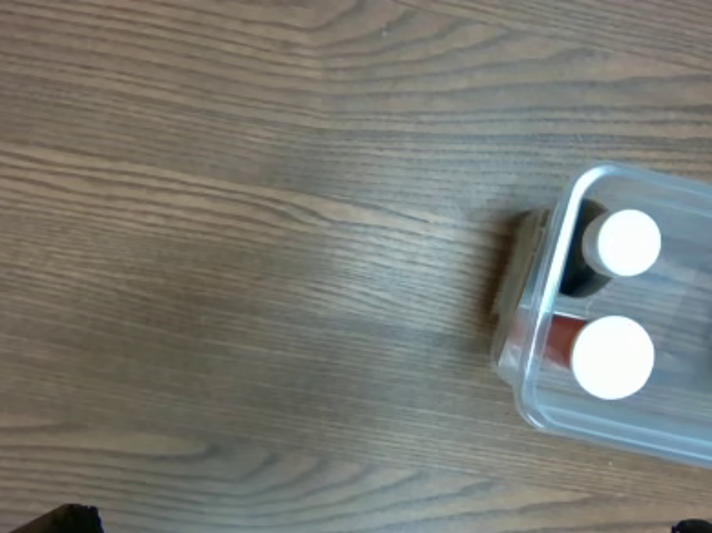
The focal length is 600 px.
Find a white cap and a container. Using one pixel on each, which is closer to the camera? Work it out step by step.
White cap: at (612, 353), depth ≈ 24.3 cm
Container: at (701, 300), depth ≈ 39.1 cm
Depths: 24.3 < 39.1
Closer to the camera: white cap
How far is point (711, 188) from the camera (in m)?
0.28
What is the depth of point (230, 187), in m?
0.36
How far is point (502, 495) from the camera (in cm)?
39.1
